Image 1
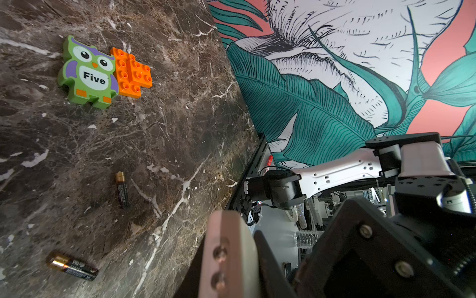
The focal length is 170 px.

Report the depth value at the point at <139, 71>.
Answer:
Roughly 251mm
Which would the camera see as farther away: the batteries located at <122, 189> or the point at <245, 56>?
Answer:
The point at <245, 56>
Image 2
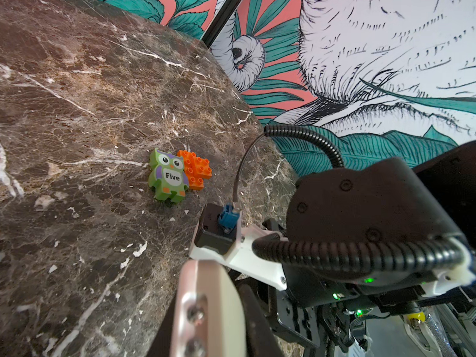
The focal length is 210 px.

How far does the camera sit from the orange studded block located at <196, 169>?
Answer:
Roughly 332mm
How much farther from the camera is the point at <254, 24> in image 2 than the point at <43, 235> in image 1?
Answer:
552mm
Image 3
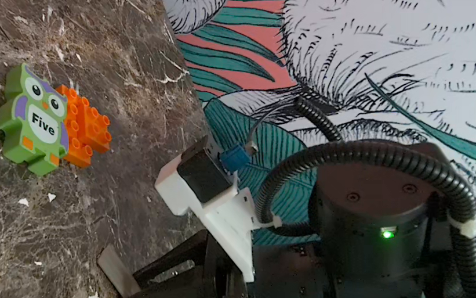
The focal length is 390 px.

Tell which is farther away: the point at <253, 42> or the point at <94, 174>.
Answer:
The point at <253, 42>
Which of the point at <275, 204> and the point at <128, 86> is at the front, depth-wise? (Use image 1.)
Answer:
The point at <128, 86>
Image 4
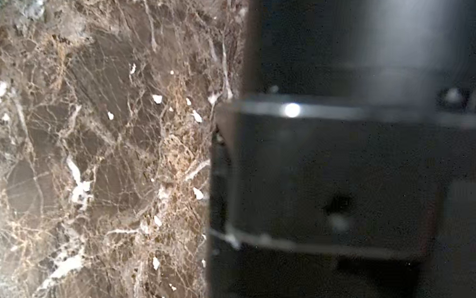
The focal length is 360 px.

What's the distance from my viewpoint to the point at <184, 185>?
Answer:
Roughly 248mm
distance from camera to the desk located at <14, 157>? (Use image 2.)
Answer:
Roughly 179mm
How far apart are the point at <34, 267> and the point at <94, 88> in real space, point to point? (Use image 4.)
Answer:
Roughly 117mm
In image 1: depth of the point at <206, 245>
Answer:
Roughly 63mm
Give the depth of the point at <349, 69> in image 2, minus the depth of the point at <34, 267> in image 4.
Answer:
438mm
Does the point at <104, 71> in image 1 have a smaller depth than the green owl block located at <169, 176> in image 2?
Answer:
Yep
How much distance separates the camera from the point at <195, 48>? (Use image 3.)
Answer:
Roughly 797mm
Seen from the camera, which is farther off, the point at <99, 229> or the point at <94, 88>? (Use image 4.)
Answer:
The point at <94, 88>
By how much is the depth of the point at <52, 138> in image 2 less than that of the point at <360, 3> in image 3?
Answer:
520mm
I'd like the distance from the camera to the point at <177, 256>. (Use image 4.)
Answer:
Roughly 228mm
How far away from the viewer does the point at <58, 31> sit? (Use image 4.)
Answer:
Roughly 248mm
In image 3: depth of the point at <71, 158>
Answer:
Roughly 300mm
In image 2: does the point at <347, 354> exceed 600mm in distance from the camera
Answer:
Nope
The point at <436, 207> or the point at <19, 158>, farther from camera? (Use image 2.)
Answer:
The point at <19, 158>
